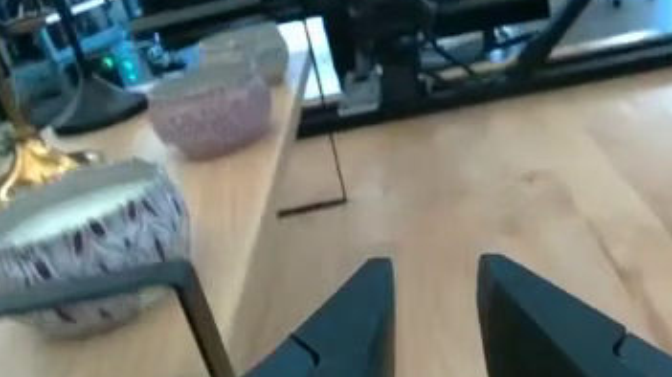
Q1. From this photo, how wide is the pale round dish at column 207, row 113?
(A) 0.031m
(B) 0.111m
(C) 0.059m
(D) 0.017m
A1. (C)

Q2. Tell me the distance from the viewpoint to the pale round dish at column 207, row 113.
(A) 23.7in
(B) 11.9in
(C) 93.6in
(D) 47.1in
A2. (B)

